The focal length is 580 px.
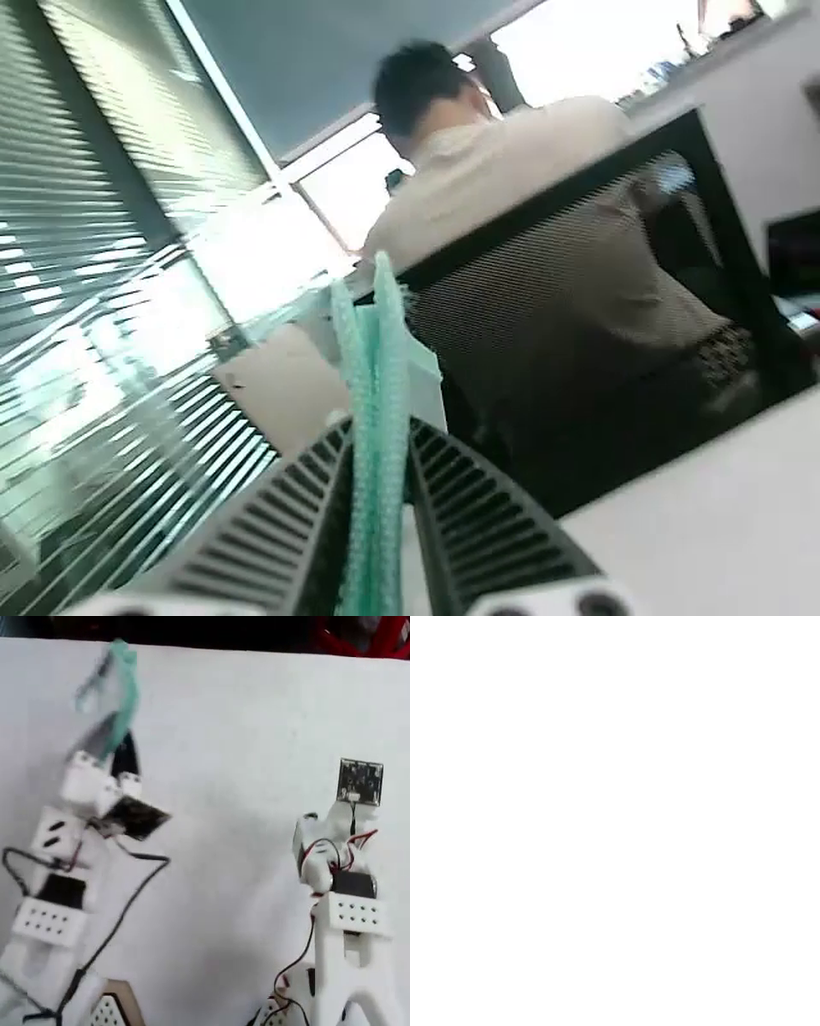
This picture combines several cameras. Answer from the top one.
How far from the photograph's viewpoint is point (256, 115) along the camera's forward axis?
2.025 m

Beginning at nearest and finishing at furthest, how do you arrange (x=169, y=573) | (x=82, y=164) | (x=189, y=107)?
1. (x=169, y=573)
2. (x=82, y=164)
3. (x=189, y=107)

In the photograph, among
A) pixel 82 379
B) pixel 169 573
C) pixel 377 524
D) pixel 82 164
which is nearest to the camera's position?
pixel 169 573

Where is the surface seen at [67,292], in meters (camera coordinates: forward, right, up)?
(0.961, -0.566, 0.027)

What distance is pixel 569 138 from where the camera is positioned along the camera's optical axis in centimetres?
77.1

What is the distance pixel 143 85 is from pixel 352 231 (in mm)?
826

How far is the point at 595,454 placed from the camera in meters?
0.744

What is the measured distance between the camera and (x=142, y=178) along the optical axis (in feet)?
4.383

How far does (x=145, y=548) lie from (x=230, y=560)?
0.873 meters

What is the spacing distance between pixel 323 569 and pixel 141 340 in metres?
1.067

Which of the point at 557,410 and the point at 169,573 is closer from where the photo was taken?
the point at 169,573

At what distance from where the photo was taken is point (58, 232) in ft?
3.340

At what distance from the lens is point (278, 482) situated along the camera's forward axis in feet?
0.330

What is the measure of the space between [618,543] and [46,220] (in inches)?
40.40

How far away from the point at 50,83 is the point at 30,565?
100.5 centimetres

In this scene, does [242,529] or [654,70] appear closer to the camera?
[242,529]

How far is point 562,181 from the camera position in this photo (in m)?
0.604

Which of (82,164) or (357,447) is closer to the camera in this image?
(357,447)

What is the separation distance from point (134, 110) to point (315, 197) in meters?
0.763

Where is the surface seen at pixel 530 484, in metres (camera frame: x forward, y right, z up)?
(0.776, 0.161, -0.234)

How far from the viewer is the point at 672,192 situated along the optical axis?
2.091ft

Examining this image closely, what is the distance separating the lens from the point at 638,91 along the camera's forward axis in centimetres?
201.1

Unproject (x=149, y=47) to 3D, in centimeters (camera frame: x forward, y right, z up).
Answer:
(174.2, -78.0, 78.2)
